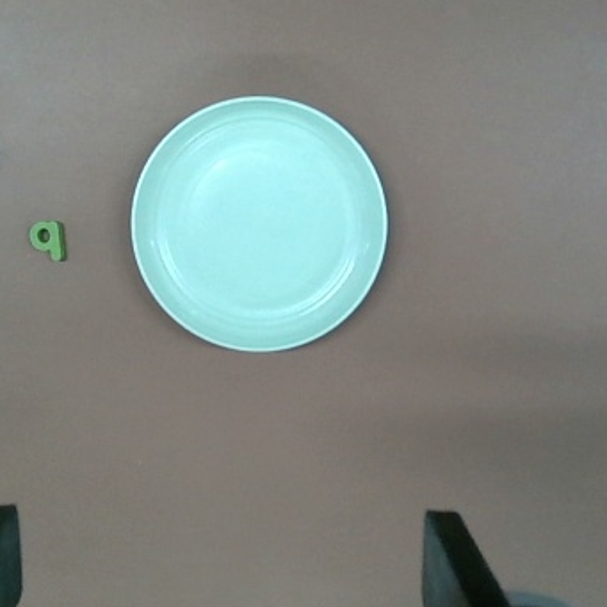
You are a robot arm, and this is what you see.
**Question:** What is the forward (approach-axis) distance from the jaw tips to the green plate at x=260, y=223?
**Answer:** 40.3 cm

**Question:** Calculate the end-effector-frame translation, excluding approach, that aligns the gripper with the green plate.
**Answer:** right: 0.4 cm, then up: 5.5 cm

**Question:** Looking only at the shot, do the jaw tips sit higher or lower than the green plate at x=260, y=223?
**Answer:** lower

